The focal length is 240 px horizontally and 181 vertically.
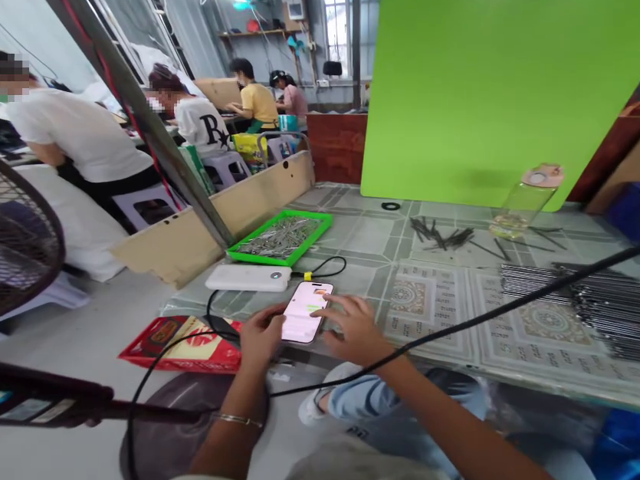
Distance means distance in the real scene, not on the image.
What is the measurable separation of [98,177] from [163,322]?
1183mm

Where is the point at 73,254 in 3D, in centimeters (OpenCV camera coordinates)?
(-152.2, 13.3, 172.3)

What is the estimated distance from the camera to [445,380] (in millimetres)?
483

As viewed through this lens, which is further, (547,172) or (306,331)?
(547,172)

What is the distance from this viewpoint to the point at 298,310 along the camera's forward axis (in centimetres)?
41.4

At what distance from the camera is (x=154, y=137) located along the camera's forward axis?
1.320 ft

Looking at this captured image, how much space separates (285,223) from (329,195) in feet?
0.911

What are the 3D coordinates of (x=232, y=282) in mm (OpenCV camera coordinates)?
(-163, 109, 477)

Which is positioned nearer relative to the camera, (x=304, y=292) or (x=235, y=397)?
(x=235, y=397)

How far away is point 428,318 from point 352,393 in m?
0.418

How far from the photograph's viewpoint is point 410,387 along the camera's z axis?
24.9cm

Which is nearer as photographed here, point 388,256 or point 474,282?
point 474,282

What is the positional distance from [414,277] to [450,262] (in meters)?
0.113

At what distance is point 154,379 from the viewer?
0.992 metres

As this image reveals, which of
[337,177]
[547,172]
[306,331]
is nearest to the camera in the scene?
[306,331]

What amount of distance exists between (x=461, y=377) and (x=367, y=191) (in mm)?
747

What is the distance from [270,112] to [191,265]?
2.884 metres

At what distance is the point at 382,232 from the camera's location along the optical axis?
2.054 feet

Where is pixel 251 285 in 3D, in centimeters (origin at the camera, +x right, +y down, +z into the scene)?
(-12.7, 11.8, 47.2)

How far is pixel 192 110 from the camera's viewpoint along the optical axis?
197.6cm

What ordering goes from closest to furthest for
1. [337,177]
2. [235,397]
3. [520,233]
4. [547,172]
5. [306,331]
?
[235,397] → [306,331] → [547,172] → [520,233] → [337,177]

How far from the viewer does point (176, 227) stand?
19.18 inches

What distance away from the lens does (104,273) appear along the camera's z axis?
177.2cm
